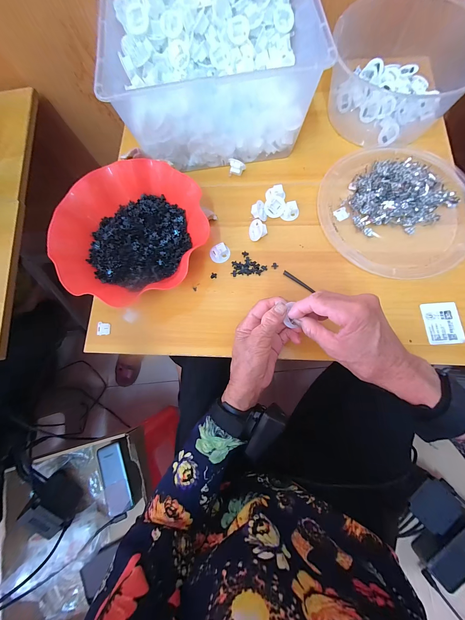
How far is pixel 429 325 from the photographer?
0.330m

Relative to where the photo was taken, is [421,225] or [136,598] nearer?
[136,598]

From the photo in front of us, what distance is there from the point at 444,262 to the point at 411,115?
0.870 ft

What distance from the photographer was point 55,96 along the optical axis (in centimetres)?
50.1

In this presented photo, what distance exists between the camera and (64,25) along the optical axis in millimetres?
404

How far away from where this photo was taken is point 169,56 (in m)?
0.353

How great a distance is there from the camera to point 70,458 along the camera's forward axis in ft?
1.567

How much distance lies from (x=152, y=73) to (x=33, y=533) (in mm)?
794

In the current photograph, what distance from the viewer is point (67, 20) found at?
400mm

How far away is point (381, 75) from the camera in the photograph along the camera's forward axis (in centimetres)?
40.6

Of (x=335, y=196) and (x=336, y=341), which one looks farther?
(x=335, y=196)

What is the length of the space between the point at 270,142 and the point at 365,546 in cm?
57.5

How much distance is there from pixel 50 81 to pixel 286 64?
0.474 meters

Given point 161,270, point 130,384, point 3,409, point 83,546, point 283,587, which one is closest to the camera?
point 283,587

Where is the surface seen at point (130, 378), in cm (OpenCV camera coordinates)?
(-33.7, 22.6, 76.7)

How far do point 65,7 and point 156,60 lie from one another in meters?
0.212

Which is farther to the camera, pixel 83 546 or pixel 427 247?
pixel 83 546

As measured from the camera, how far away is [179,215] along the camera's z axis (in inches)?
14.44

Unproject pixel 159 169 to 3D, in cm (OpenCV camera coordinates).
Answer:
(-10.7, -20.7, 34.1)

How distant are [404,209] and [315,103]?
260 mm

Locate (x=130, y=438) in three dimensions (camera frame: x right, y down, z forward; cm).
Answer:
(-19.8, 25.1, 45.1)

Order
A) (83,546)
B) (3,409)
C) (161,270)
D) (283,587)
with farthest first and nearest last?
(3,409) > (83,546) > (161,270) > (283,587)

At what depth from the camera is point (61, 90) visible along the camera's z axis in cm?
48.8
